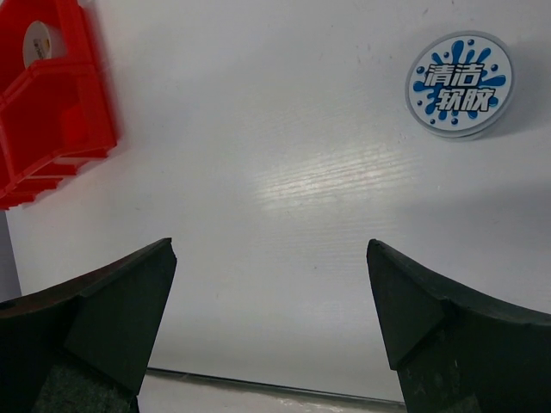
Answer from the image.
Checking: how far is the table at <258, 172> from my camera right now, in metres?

0.375 metres

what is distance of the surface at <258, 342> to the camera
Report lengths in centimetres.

39.9 centimetres

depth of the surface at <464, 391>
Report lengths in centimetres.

7.1 centimetres

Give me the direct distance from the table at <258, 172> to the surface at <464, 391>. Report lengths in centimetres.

32.0 centimetres

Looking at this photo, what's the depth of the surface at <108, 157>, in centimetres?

50.9 centimetres

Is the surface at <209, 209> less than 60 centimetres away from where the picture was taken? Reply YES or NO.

YES

